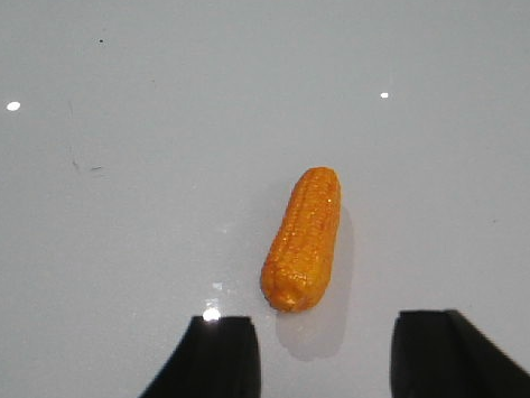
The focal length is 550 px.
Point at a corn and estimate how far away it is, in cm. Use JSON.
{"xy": [297, 267], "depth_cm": 36.8}
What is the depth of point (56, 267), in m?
0.43
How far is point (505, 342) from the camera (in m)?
0.37
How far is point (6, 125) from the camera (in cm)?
54.9
